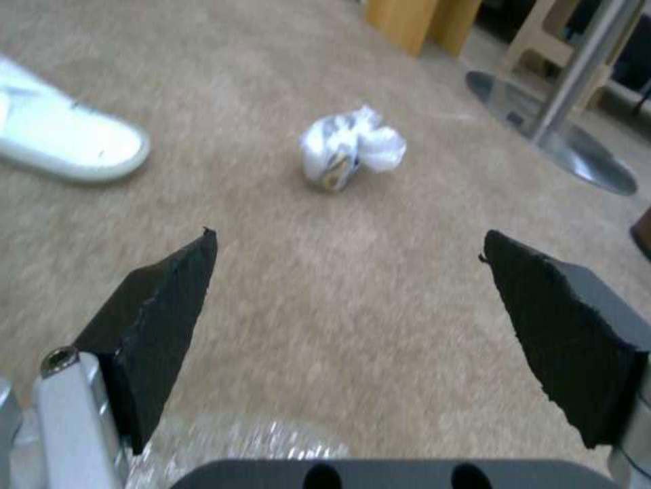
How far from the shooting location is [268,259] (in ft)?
1.142

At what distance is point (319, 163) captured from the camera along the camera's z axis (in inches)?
16.19

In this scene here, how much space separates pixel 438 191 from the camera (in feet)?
1.820

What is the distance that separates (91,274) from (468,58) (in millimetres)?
1420

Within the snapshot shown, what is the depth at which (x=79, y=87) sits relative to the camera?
413 mm

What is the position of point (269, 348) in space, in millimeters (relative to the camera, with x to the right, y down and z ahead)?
(-51, 70, 288)

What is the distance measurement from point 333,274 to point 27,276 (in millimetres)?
267

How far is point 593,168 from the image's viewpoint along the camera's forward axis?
0.923m

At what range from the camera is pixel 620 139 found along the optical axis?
130.8 cm

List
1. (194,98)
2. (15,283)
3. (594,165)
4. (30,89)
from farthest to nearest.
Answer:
(594,165), (194,98), (30,89), (15,283)

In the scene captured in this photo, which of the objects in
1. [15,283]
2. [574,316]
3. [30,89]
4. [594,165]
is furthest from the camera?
[594,165]

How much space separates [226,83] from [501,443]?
1.734ft

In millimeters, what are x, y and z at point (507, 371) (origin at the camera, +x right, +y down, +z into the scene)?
(196, 104, 354)

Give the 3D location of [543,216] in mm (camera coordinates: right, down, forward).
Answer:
(415, -38, 626)

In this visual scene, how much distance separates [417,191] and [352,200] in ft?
0.428

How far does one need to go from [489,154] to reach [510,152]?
0.096m

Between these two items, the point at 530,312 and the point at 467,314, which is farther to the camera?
the point at 467,314

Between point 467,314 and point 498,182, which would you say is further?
point 498,182

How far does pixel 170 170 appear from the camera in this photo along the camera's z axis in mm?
379

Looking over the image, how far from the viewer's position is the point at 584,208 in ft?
2.339

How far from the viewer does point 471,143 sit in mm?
737

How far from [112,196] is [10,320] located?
123mm
